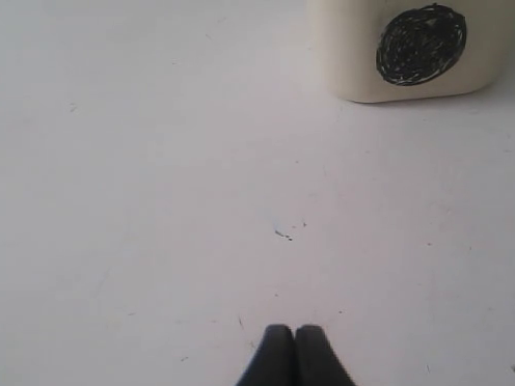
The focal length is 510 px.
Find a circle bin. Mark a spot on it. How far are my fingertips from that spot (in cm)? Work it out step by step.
Where the fingertips would meet: pixel (293, 362), depth ≈ 12.0 cm
Circle bin: pixel (418, 47), depth ≈ 38.0 cm
Forward = object depth − fingertip depth = 38.0 − 12.0 = 26.0 cm
Right of the fingertips ≈ 9.6 cm
Down from the fingertips ≈ -16.4 cm
Total distance = √(forward² + right² + down²) = √(26.0² + 9.6² + (-16.4)²) = 32.2 cm
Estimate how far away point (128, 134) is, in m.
0.414
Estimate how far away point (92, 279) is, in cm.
30.1
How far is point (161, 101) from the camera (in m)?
0.449
